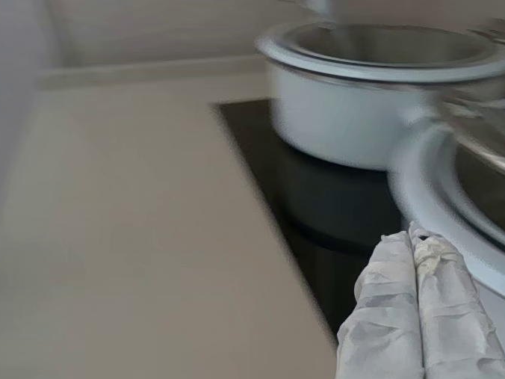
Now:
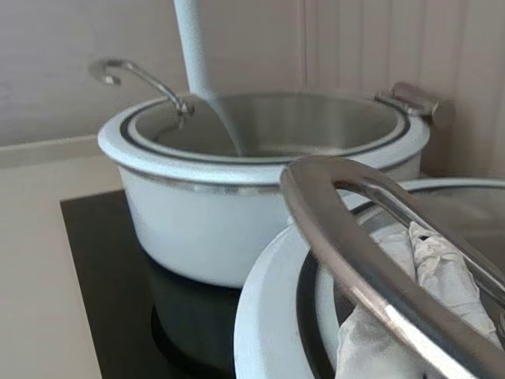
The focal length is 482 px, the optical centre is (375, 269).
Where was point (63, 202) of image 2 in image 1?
[217, 104]
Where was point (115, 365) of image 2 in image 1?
[274, 203]
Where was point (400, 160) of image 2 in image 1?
[494, 74]
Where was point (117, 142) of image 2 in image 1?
[279, 48]
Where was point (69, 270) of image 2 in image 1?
[231, 148]
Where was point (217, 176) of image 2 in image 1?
[355, 72]
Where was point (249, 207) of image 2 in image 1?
[375, 99]
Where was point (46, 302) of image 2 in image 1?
[220, 165]
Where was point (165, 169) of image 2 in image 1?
[318, 66]
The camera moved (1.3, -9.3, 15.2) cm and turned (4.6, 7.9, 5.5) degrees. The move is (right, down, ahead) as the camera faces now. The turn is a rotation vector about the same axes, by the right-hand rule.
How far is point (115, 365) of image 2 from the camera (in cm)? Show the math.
Same point in image 1: (274, 203)
Lens distortion: small
Corrected for the turn = (274, 203) rotated by (-4.6, -7.9, -5.5) degrees = (199, 254)
Disparity in y = 254 - 365 = -111 px
Pixels from centre = 254 - 269 = -15 px
Depth = (focal length * move down - pixels from centre * move ahead) / disparity = (482 * (-9.3) - (-15) * 15.2) / (-111) = (-4482.6 - (-228)) / (-111) = -4254.6 / (-111) = 38.3 cm
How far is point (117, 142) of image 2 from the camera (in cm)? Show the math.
Same point in image 1: (279, 48)
Lens distortion: small
Corrected for the turn = (279, 48) rotated by (-4.6, -7.9, -5.5) degrees = (193, 99)
Disparity in x = 193 - 117 = 76 px
Pixels from centre = 193 - 375 = -182 px
Depth = (focal length * move right - pixels from centre * move ahead) / disparity = (482 * 1.3 - (-182) * 15.2) / 76 = (626.6 - (-2766.4)) / 76 = 3393 / 76 = 44.6 cm
